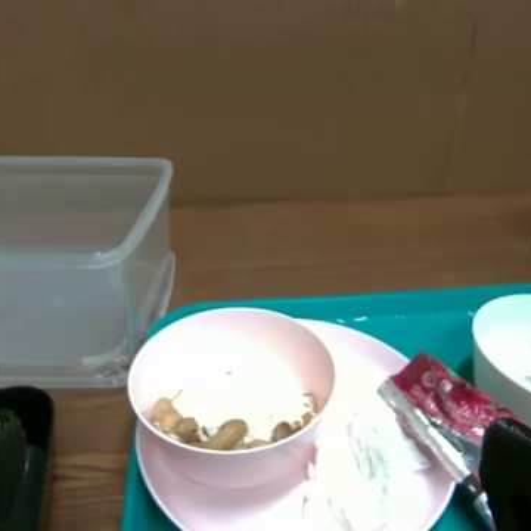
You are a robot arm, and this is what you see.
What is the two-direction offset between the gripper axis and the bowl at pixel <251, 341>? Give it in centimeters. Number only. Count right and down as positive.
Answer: [-0.2, 12.1]
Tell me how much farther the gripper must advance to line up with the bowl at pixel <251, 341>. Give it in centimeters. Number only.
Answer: 20.7
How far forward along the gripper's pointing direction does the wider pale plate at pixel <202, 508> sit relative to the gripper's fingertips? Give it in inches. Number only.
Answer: 3.9
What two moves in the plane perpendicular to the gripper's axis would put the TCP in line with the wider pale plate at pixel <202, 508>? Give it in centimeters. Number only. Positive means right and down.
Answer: [-2.7, 15.3]
